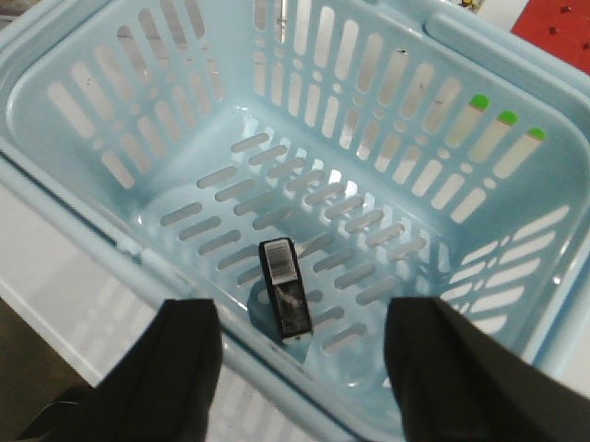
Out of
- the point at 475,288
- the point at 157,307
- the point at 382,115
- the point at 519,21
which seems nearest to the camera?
the point at 157,307

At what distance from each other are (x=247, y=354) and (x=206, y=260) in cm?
20.4

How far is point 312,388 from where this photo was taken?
180mm

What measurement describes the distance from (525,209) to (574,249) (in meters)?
0.090

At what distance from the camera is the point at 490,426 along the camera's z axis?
7.3cm

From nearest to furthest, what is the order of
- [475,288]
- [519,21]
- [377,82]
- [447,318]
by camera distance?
[447,318] < [475,288] < [377,82] < [519,21]

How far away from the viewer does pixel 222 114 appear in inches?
16.93

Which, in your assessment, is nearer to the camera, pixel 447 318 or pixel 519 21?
pixel 447 318

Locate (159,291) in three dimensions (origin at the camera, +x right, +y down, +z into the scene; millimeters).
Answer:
(-57, 35, 194)

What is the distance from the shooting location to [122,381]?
0.271 ft

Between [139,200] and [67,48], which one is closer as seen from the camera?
[67,48]

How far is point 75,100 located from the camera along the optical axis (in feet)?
0.918

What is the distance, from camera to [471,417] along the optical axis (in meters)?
0.075

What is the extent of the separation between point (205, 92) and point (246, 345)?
0.870ft

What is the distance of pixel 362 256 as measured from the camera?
1.271 feet

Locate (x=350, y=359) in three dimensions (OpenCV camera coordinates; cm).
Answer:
(4.6, 11.6, 35.5)

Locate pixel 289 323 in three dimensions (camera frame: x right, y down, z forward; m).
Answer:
(-0.002, 0.081, 0.323)

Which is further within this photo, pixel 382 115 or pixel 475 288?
pixel 382 115

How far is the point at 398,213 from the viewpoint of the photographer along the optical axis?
0.403 m

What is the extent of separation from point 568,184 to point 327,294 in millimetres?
190

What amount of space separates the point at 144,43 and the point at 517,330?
27.4 centimetres

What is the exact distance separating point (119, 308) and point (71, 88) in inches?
7.24

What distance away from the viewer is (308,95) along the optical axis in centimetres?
37.8
